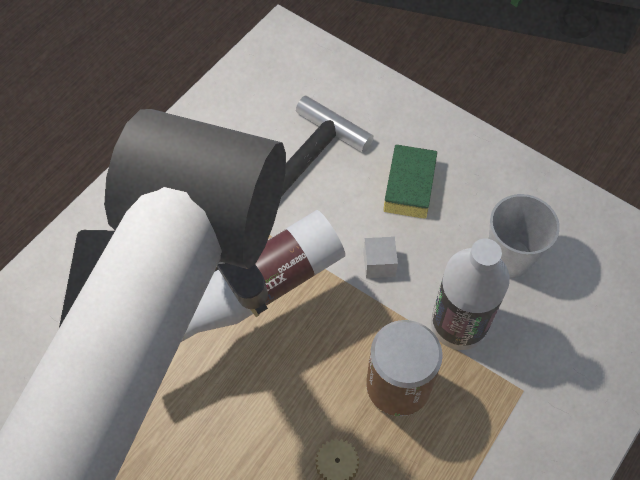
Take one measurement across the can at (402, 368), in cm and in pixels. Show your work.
Physical span ≈ 6.9 cm
Edges: (370, 357), (435, 379)
Apparent span = √((435 - 370)² + (379 - 357)²) = 69 px
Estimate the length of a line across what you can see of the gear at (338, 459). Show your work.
Physical span ≈ 4.5 cm
Edges: (316, 459), (358, 459)
Apparent span = 358 - 316 = 42 px
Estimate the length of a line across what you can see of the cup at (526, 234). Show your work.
Physical span ≈ 8.2 cm
Edges: (507, 197), (539, 258)
Apparent span = √((539 - 507)² + (258 - 197)²) = 69 px
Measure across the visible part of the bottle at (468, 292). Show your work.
Physical span ≈ 6.5 cm
Edges: (442, 281), (499, 306)
Apparent span = √((499 - 442)² + (306 - 281)²) = 62 px
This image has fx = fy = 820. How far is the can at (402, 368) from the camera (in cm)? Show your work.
Depth = focal length × physical span / apparent span = 820 × 6.9 / 69 = 82.0 cm
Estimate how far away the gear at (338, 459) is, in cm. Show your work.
Depth = focal length × physical span / apparent span = 820 × 4.5 / 42 = 87.9 cm
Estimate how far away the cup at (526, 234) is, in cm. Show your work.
Depth = focal length × physical span / apparent span = 820 × 8.2 / 69 = 97.4 cm
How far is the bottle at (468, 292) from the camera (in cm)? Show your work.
Depth = focal length × physical span / apparent span = 820 × 6.5 / 62 = 86.0 cm
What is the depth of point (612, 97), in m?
2.031
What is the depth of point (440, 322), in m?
0.923
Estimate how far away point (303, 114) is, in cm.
110.0
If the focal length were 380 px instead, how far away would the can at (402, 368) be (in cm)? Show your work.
Depth = focal length × physical span / apparent span = 380 × 6.9 / 69 = 38.0 cm
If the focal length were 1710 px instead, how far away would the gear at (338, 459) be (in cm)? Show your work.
Depth = focal length × physical span / apparent span = 1710 × 4.5 / 42 = 183.2 cm
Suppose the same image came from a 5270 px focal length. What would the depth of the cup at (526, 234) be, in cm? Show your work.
Depth = focal length × physical span / apparent span = 5270 × 8.2 / 69 = 626.3 cm
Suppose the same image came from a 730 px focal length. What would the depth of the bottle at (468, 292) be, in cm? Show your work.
Depth = focal length × physical span / apparent span = 730 × 6.5 / 62 = 76.5 cm
